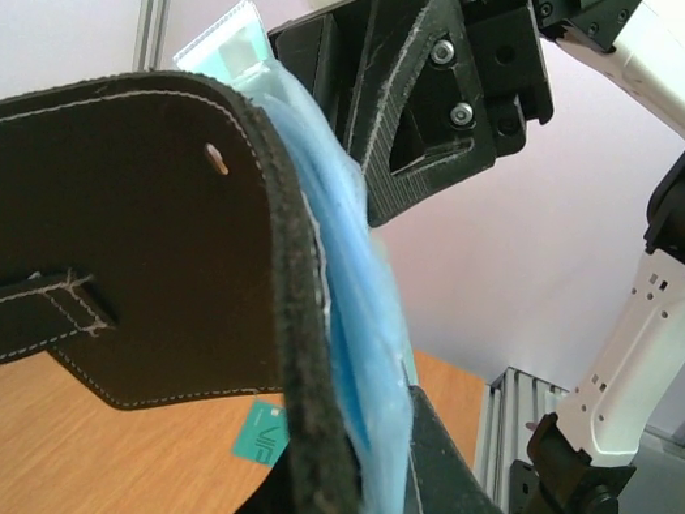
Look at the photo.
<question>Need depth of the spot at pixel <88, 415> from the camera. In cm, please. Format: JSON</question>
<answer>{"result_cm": 53.0}</answer>
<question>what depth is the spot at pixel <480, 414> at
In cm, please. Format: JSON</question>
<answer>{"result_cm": 71.6}</answer>
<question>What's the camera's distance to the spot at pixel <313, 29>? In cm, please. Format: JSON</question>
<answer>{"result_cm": 16.1}</answer>
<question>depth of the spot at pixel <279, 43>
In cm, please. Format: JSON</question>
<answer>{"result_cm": 16.7}</answer>
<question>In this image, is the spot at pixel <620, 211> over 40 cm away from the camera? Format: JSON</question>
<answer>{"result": true}</answer>
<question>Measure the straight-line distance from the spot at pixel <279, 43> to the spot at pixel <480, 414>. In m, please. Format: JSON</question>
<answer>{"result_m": 0.658}</answer>
